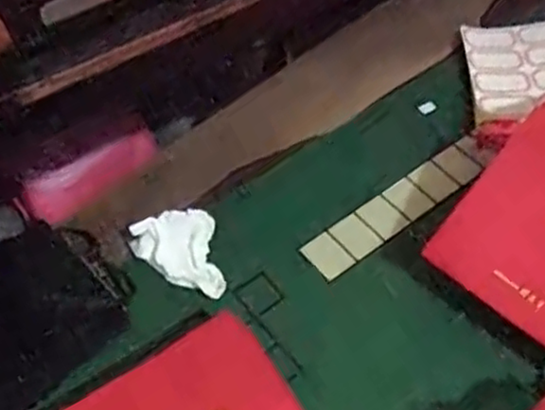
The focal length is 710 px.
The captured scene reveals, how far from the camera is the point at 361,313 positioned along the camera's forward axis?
21.45 inches

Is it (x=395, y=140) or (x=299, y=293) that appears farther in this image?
(x=395, y=140)

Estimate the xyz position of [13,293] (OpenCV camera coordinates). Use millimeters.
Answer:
(-222, 76, 614)

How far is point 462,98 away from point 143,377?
41.1 centimetres

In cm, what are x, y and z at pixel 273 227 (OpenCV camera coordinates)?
(0.1, 1.9, 58.2)

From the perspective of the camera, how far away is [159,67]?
56.4 cm

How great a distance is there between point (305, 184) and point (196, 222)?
0.106m

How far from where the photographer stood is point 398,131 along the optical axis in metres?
0.651

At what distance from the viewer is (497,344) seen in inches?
20.11

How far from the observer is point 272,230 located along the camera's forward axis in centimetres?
58.0

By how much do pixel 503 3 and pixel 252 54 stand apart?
346 mm

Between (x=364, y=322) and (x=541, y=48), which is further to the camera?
(x=541, y=48)

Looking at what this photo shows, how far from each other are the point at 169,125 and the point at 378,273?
22.1cm

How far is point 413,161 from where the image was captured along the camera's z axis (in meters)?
0.630

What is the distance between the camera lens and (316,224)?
1.937ft

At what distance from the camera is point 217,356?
1.494 feet

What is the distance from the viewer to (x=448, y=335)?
523 mm

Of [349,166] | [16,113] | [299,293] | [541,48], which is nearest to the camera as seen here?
[16,113]

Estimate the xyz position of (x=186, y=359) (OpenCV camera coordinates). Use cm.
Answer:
(-5.5, 9.8, 45.4)

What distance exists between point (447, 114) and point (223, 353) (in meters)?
0.340

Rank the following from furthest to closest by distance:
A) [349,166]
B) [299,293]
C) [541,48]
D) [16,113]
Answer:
[541,48] → [349,166] → [299,293] → [16,113]

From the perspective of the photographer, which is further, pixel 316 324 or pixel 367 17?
pixel 367 17

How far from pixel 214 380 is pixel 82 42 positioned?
245 mm
